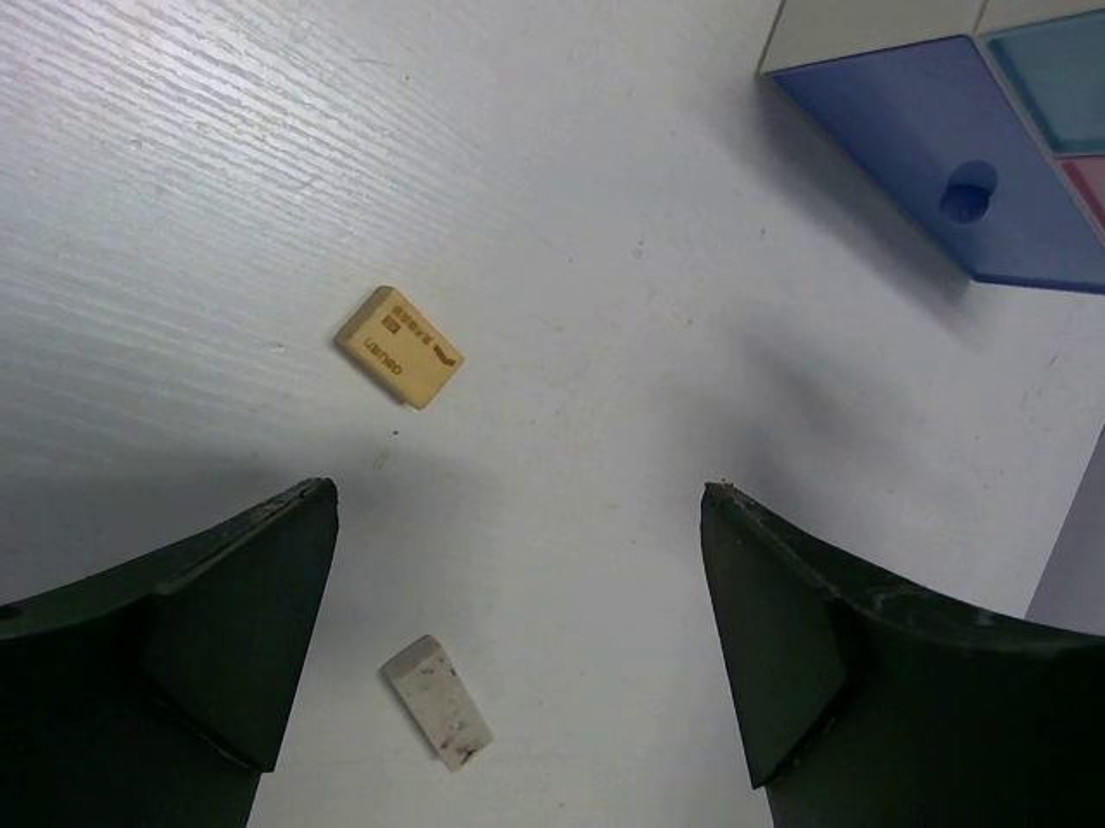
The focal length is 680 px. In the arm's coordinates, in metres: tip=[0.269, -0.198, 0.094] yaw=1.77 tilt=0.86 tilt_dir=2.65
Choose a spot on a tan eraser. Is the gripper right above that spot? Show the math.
Tan eraser: pixel (389, 337)
Where the gripper would land: (370, 418)
Error right in the picture ≈ 0.002 m
Error up in the picture ≈ 0.027 m
Picture right, in the arm's axes = (cos(yaw), sin(yaw)) = (cos(1.77), sin(1.77)) = (-0.198, 0.980)
Picture up, in the arm's axes = (-sin(yaw), cos(yaw)) = (-0.980, -0.198)
Move = error right · picture right + error up · picture up = 0.002 · (-0.198, 0.980) + 0.027 · (-0.980, -0.198) = (-0.027, -0.003) m
New position = tip + move = (0.269, -0.198) + (-0.027, -0.003) = (0.242, -0.201) m
Length of the move = √((-0.027)² + (-0.003)²) = 0.027 m
Lined up (within 0.02 m)? 0.027 ≥ 0.02, so no
